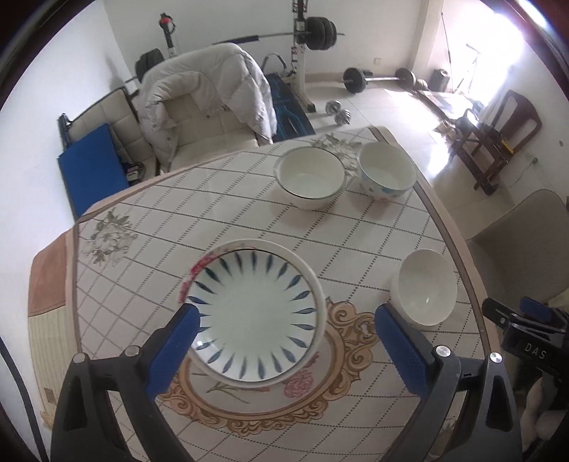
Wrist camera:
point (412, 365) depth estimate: 6.6 cm.
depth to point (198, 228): 36.7 cm.
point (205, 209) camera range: 38.2 cm.
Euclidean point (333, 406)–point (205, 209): 39.7 cm.
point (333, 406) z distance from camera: 24.8 cm.
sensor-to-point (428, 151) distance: 142.5 cm.
